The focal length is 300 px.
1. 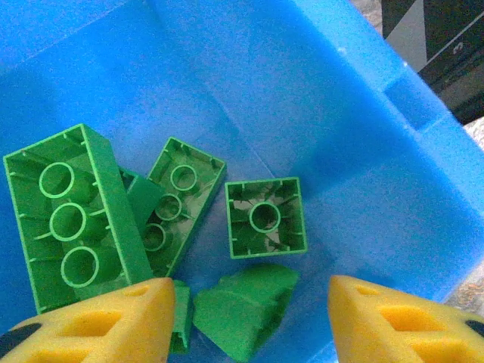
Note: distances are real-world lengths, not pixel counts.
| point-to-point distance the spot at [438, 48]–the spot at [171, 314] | 15.8 cm |
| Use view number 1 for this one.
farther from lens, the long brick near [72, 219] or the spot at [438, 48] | the spot at [438, 48] |
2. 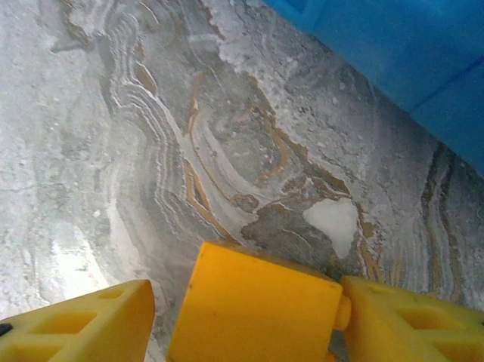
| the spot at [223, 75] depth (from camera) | 11.9 cm |
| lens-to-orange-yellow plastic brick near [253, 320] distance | 7.5 cm |
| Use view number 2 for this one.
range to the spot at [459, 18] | 6.0 cm |
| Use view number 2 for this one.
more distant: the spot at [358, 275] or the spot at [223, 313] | the spot at [358, 275] |
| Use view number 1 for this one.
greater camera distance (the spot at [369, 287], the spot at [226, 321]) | the spot at [226, 321] |
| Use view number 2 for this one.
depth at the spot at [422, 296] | 7.5 cm |
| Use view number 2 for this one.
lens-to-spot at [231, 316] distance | 7.6 cm |
